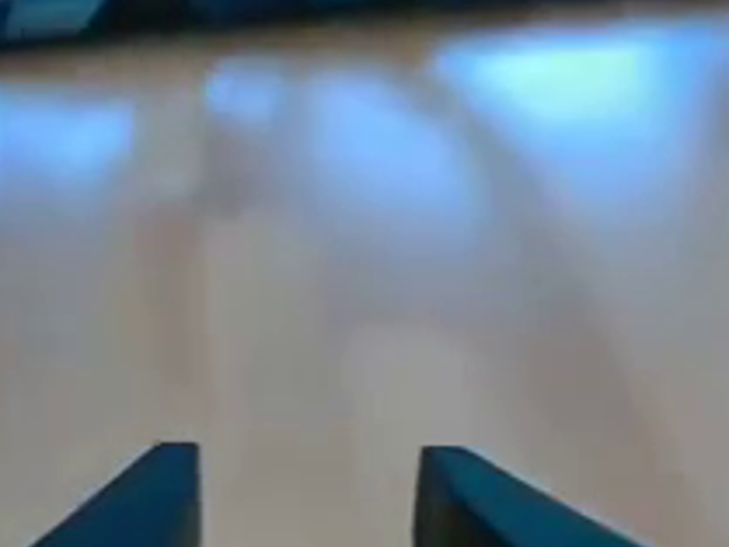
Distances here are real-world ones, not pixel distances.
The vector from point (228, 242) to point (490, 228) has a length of 10.9 centimeters.
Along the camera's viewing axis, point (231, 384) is 39.5 centimeters out.
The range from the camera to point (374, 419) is 37.9 centimeters.
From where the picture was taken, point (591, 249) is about 46.8 centimeters away.
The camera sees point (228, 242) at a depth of 47.6 centimeters.
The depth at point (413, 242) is 47.5 centimeters.
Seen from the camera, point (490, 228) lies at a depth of 48.5 centimeters.
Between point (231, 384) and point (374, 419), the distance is 5.3 centimeters.
